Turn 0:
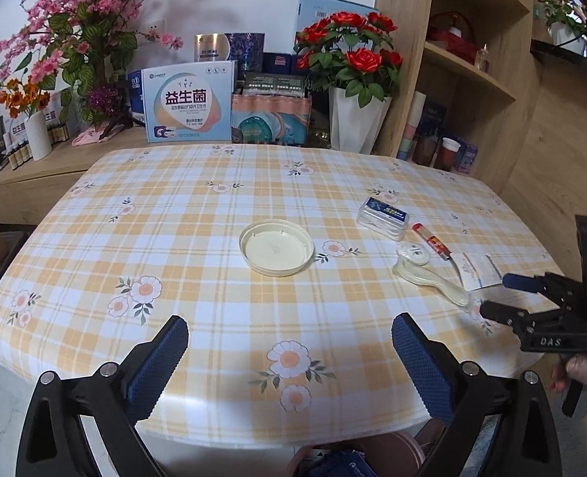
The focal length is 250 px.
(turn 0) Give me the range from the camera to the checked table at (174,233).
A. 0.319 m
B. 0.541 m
A. 0.319 m
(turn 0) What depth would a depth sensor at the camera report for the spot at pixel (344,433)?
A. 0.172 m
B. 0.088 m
A. 0.172 m
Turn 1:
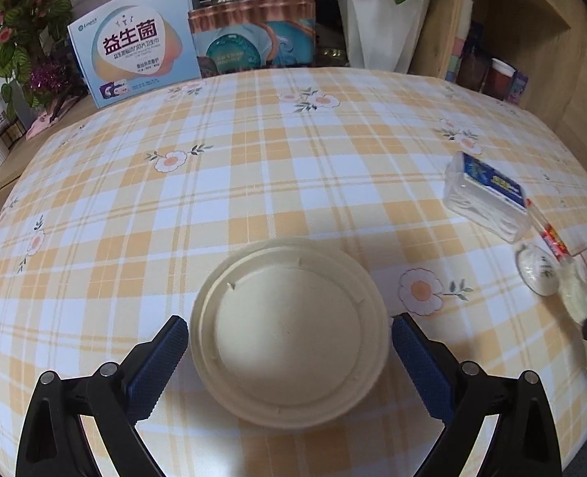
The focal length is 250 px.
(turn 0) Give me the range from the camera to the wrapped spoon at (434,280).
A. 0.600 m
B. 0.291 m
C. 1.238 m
B. 0.291 m
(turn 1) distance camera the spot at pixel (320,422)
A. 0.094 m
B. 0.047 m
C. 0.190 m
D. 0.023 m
A. 0.094 m
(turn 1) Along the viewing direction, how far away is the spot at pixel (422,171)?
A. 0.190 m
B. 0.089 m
A. 0.190 m
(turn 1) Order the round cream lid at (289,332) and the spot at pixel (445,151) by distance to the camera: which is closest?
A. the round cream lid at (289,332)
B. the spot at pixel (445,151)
A. the round cream lid at (289,332)
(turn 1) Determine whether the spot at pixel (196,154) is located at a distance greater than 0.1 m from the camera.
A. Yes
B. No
A. Yes
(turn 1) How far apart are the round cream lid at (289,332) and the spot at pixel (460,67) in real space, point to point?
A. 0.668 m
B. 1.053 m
A. 0.668 m
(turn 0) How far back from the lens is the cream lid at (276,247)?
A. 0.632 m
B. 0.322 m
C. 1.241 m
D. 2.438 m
B. 0.322 m
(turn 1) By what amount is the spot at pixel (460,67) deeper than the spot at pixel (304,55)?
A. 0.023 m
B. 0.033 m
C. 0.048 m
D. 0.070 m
D. 0.070 m
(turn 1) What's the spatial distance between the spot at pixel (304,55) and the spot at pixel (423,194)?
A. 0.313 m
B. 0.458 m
A. 0.313 m
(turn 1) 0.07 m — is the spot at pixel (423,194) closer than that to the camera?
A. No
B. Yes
A. No
